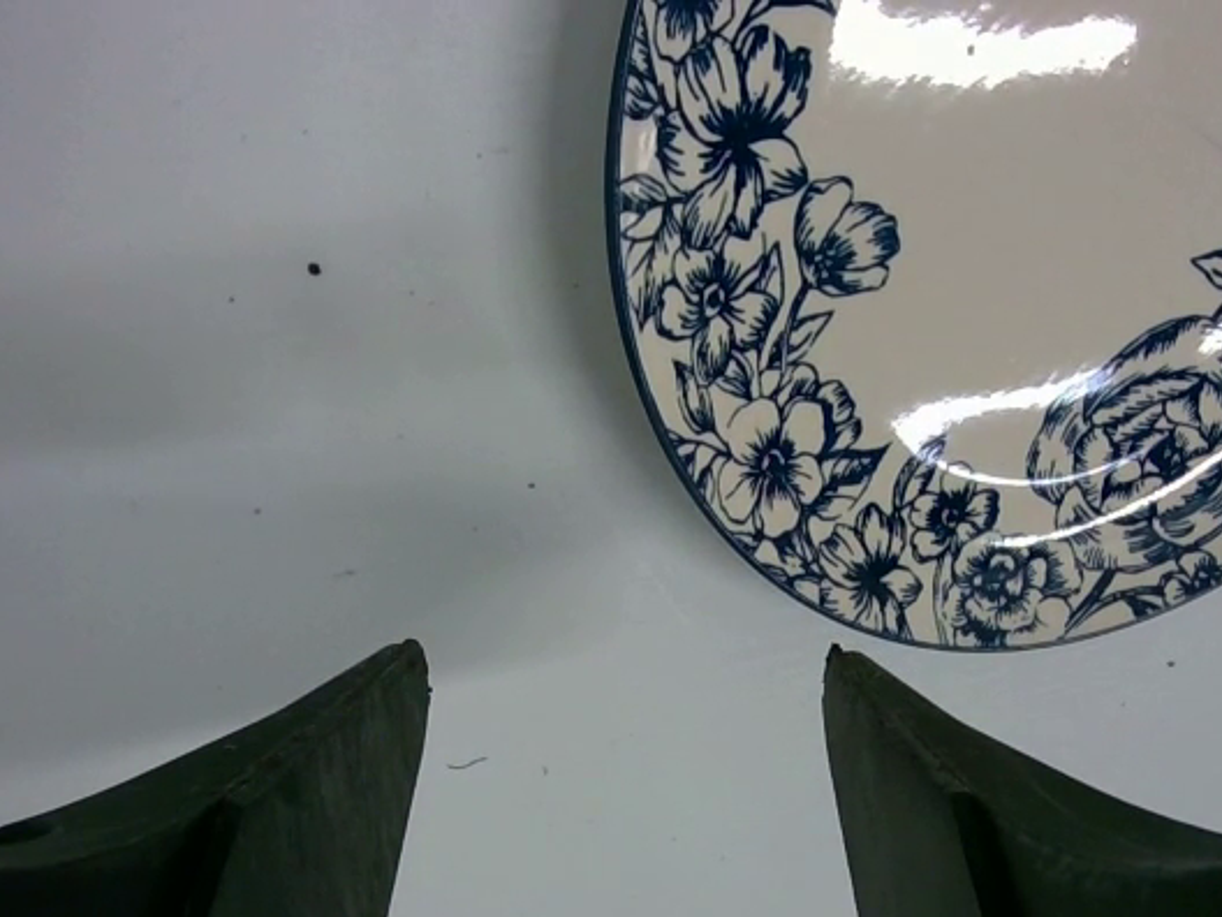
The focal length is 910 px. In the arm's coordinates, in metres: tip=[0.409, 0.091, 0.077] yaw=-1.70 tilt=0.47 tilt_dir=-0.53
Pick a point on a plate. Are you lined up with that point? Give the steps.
Plate: at (1010, 313)
Going straight down, the gripper lands at: (578, 516)
Gap right in the image ~ 0.097 m
Gap up in the image ~ 0.043 m
Image right, in the arm's axes = (cos(yaw), sin(yaw)) = (cos(-1.70), sin(-1.70)) = (-0.129, -0.992)
Image up, in the arm's axes = (-sin(yaw), cos(yaw)) = (0.992, -0.129)
Move = gap right * image right + gap up * image up = 0.097 * (-0.129, -0.992) + 0.043 * (0.992, -0.129) = (0.030, -0.102) m
New position = tip + move = (0.409, 0.091) + (0.030, -0.102) = (0.439, -0.011) m
Distance to move = sqrt(0.030**2 + (-0.102)**2) = 0.106 m
Lined up (within 0.02 m)? 0.106 >= 0.02, so no
